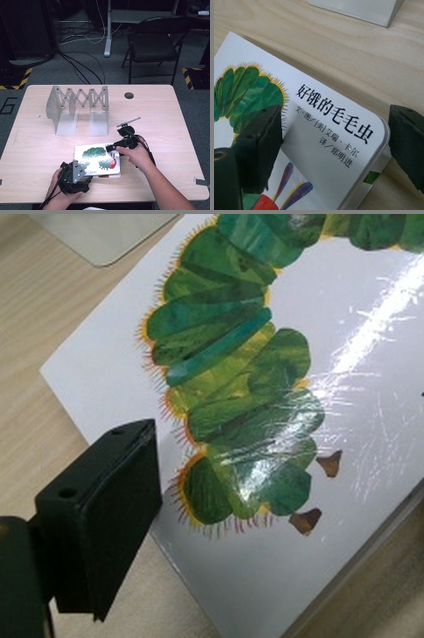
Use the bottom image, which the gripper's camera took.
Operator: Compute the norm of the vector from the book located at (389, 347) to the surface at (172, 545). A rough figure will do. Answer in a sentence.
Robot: The vector from the book located at (389, 347) to the surface at (172, 545) has a length of 7 centimetres.
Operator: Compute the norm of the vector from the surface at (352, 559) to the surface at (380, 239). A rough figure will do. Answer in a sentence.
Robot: The vector from the surface at (352, 559) to the surface at (380, 239) has a length of 8 centimetres.
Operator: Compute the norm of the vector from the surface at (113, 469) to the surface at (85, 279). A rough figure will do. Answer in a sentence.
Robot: The vector from the surface at (113, 469) to the surface at (85, 279) has a length of 17 centimetres.
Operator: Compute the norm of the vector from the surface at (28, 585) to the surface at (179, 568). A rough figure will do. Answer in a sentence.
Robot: The vector from the surface at (28, 585) to the surface at (179, 568) has a length of 4 centimetres.
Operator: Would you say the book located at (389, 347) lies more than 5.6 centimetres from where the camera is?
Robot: Yes.
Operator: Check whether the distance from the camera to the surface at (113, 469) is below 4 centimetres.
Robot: No.
